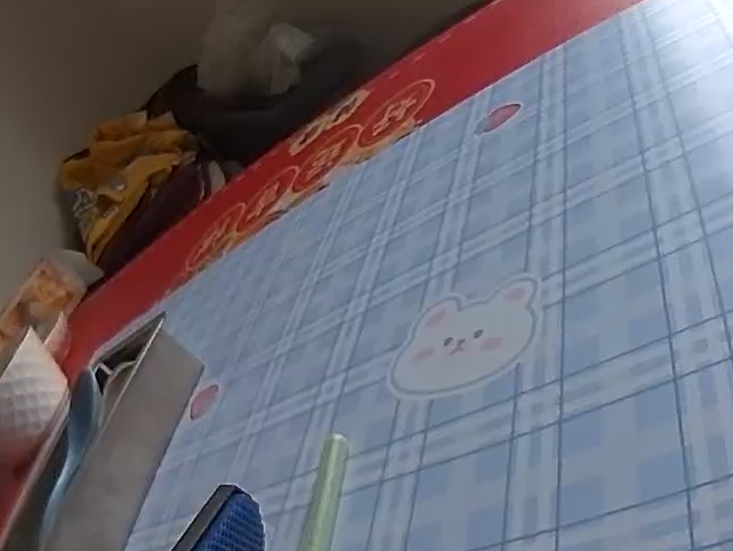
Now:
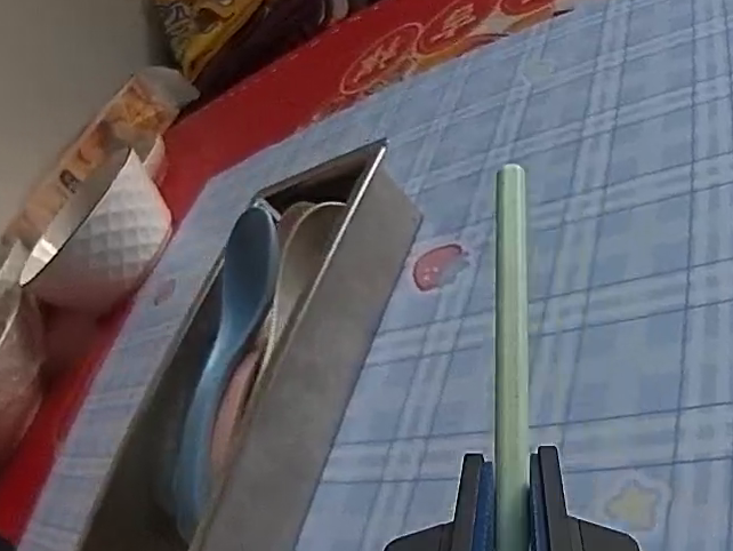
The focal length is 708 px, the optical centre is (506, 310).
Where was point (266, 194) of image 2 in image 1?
[102, 358]
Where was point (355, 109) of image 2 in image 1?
[190, 283]
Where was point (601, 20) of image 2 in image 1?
[341, 191]
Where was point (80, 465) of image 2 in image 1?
out of view
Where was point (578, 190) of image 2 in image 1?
[284, 334]
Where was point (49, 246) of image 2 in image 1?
out of view
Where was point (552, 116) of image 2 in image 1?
[289, 277]
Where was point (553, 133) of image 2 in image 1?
[285, 291]
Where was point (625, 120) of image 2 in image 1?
[325, 275]
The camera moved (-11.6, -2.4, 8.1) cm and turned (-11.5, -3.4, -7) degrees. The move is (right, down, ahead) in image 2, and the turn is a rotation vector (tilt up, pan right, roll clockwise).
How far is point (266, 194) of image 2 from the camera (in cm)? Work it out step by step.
In image 1: (102, 358)
Lens distortion: too large to triangulate
Estimated depth ≈ 33.6 cm
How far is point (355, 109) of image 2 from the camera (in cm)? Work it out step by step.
In image 1: (190, 283)
Lens distortion: too large to triangulate
Estimated depth ≈ 45.7 cm
